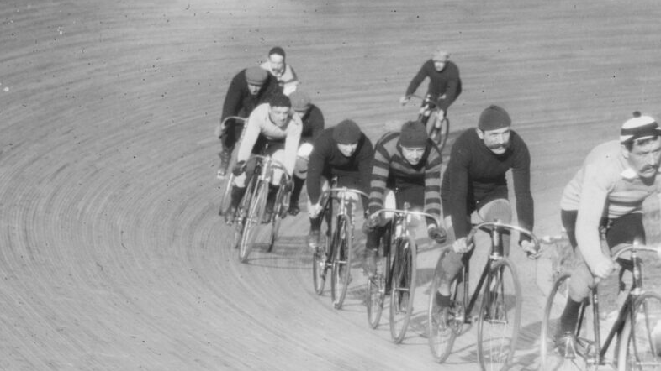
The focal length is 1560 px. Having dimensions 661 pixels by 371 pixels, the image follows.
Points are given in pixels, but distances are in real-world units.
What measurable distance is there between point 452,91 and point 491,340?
9.68 meters

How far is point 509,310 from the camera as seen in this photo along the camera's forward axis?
9.54 meters

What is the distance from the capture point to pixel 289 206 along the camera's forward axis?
574 inches

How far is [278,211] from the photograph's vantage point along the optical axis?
47.8 ft

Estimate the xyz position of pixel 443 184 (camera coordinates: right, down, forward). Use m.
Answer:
(0.72, -0.01, 9.96)

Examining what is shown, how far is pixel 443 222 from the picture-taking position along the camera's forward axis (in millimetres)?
10926

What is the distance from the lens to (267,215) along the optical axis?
14.6 meters

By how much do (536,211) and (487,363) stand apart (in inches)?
368

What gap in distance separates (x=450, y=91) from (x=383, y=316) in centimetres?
760

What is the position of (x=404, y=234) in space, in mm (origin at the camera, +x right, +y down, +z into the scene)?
(527, 348, 11044)

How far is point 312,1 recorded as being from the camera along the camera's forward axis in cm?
2904

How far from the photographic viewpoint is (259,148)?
48.3ft

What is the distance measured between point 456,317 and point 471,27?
18.6m

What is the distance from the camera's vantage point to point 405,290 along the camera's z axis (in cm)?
1109

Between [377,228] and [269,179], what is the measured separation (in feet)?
10.1

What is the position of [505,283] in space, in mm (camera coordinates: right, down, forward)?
(1075, 600, 9561)

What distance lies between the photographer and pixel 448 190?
985 centimetres
